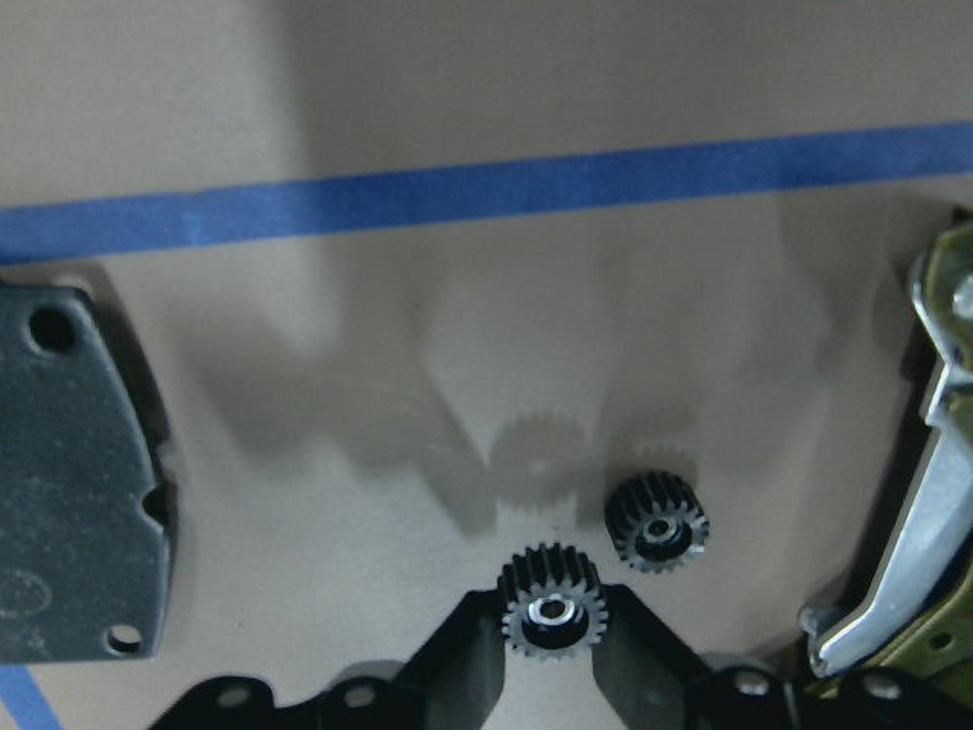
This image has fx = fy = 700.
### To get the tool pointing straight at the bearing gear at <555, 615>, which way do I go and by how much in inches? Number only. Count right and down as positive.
+0.0, -0.4

